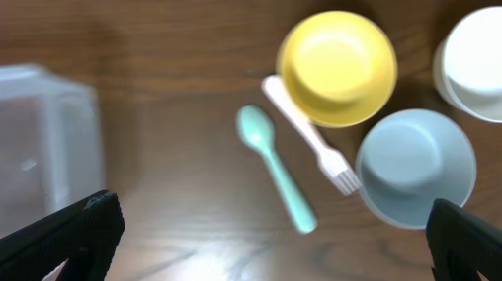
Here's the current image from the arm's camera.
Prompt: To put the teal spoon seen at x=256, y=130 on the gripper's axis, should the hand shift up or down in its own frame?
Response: In gripper coordinates, the vertical direction toward the teal spoon seen at x=256, y=130 is down.

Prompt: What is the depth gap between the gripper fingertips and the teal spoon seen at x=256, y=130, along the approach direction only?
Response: Close to 248 mm.

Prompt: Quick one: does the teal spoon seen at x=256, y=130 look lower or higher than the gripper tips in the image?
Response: In the image, the teal spoon seen at x=256, y=130 appears higher than the gripper tips.

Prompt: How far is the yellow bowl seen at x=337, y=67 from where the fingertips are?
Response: 296 mm.

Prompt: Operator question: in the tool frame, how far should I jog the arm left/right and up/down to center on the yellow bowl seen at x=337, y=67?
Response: It's 76 mm right and 44 mm down in the gripper's frame.

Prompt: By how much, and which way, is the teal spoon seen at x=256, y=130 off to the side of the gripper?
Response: From here, 17 mm left.

